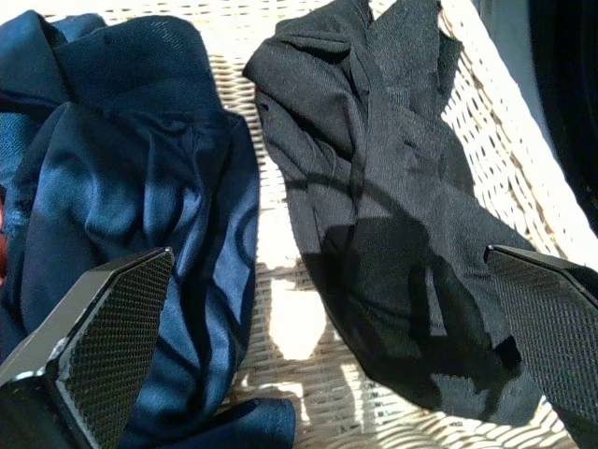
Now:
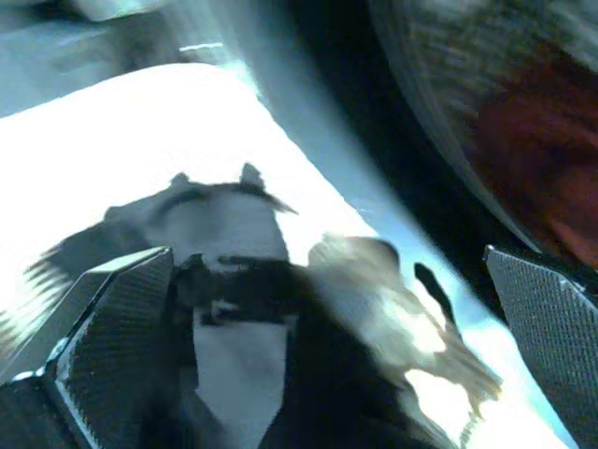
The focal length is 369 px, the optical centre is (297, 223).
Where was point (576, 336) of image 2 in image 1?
on the gripper
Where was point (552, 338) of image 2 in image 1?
on the gripper
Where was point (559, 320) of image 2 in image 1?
on the gripper
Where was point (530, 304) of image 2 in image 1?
on the gripper
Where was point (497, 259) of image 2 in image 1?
on the gripper
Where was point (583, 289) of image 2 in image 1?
on the gripper
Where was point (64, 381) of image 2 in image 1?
on the gripper
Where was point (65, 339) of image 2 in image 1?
on the gripper
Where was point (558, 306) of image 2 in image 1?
on the gripper
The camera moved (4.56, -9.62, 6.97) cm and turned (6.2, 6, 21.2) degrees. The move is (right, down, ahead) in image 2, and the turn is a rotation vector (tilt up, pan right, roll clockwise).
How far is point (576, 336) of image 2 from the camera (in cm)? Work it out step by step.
Same point in image 1: it moves with the camera, so can't triangulate
Depth: about 7.5 cm
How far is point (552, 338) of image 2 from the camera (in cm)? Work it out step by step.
Same point in image 1: it moves with the camera, so can't triangulate
Depth: about 8.2 cm
